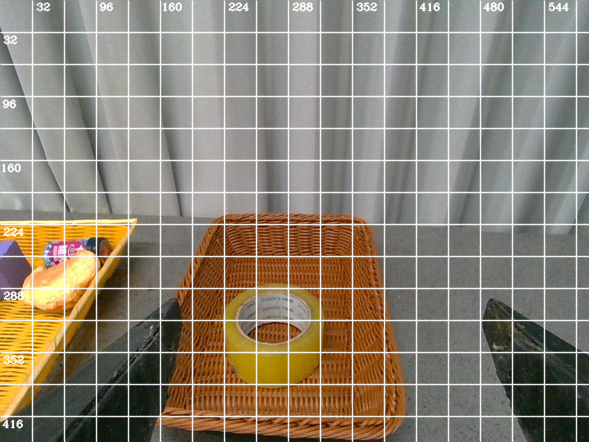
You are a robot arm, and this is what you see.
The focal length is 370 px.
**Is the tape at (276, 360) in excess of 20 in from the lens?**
no

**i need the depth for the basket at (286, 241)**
Approximately 23.2 in.

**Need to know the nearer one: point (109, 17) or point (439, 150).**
Point (109, 17), it seems.

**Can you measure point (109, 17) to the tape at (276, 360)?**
approx 20.9 in

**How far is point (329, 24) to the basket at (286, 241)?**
About 13.3 in.

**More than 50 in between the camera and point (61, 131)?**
no

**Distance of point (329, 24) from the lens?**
It's 21.7 in away.

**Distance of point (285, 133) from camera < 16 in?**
no

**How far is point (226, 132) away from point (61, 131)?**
Estimated: 11.4 in.

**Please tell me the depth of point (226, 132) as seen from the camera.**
It's roughly 24.4 in from the lens.

